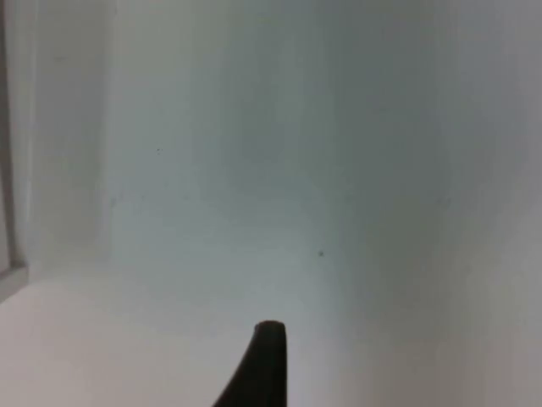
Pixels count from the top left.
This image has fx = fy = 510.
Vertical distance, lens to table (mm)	264
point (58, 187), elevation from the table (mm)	0
